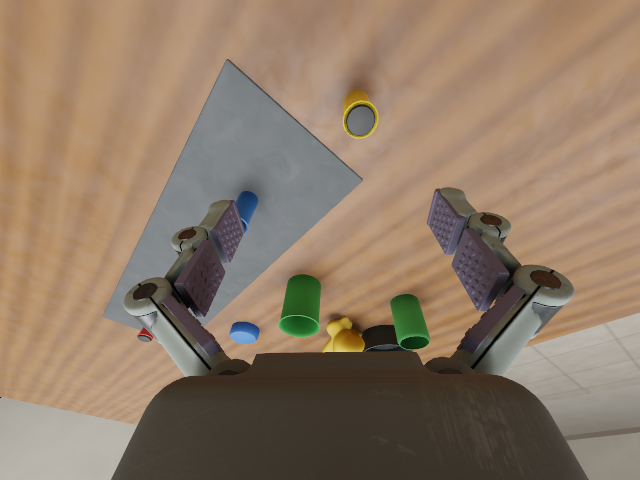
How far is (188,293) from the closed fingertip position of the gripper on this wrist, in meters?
0.08

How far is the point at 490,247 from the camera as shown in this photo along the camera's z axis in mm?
92

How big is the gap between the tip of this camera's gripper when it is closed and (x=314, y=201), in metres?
0.21

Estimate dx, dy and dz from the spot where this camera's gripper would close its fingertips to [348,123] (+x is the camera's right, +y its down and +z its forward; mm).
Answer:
(18, -89, 83)

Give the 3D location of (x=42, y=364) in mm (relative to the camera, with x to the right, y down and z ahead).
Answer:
(-918, 412, 814)

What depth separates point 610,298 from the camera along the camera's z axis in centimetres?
45.9

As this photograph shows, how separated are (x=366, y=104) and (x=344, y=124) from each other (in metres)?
0.02

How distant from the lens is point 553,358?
2.23 metres

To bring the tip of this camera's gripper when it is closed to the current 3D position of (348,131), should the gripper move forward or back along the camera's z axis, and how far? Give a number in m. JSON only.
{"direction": "forward", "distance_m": 0.091}

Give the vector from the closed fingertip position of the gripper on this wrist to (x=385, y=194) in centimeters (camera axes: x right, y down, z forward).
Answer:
(8.3, -4.6, 20.1)

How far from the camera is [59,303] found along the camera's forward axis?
0.56m

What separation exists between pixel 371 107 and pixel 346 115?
0.02 metres

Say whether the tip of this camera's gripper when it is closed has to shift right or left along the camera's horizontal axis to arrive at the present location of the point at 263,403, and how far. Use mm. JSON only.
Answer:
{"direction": "left", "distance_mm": 18}

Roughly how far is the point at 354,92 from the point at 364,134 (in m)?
0.06

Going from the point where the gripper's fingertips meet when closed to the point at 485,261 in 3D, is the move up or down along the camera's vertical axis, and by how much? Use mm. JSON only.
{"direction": "down", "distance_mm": 24}

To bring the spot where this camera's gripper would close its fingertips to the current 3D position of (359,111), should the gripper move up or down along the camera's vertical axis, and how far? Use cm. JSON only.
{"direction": "up", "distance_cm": 9.6}

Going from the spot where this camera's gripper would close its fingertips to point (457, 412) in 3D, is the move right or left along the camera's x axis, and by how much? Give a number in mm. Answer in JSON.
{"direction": "right", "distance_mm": 16}

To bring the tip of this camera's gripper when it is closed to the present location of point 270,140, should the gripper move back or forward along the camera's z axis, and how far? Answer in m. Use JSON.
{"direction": "forward", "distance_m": 0.158}

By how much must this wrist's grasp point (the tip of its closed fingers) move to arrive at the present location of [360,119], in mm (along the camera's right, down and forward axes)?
(29, -90, 79)

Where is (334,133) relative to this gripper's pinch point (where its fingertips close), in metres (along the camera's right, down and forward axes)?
(0.010, -0.109, 0.152)
